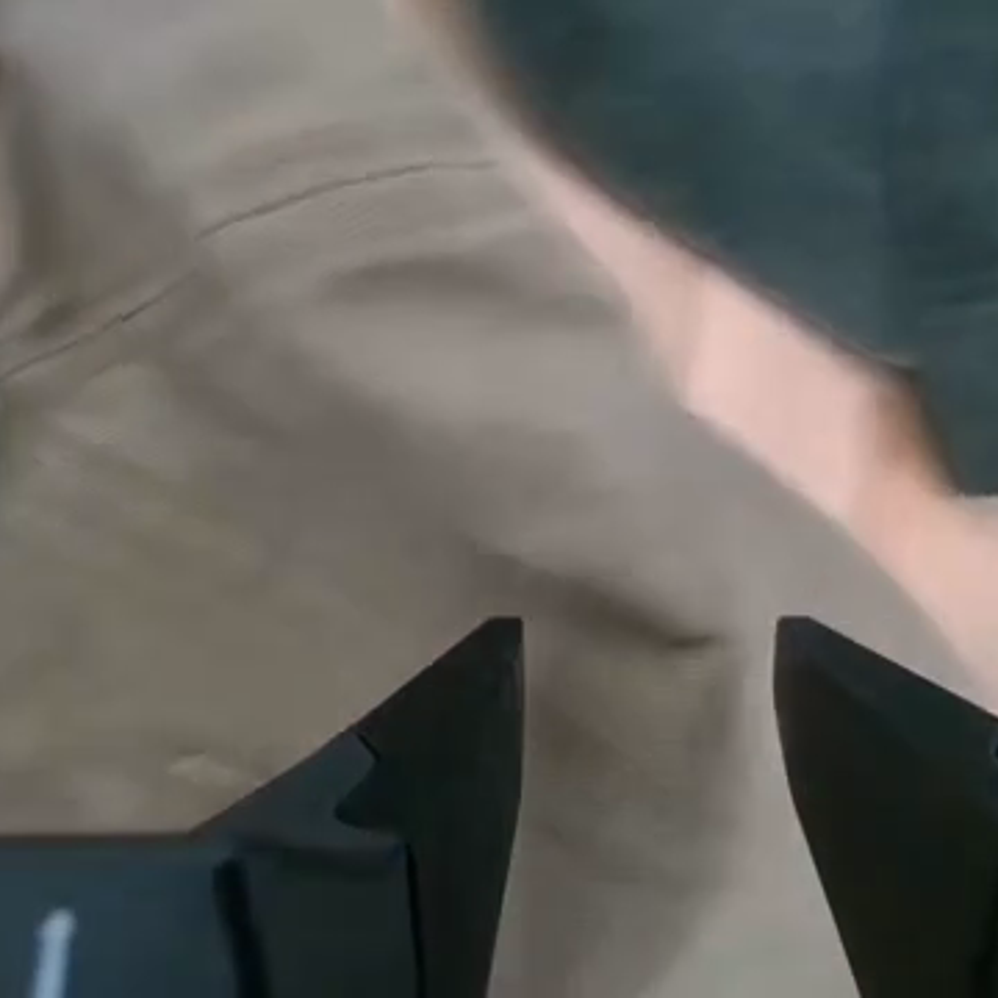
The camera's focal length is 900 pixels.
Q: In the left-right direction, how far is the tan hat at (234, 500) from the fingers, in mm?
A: 66 to the left
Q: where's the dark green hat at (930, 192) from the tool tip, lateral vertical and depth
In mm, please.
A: 71 to the right, then 54 up, then 120 forward
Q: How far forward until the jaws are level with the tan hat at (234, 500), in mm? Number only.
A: 41
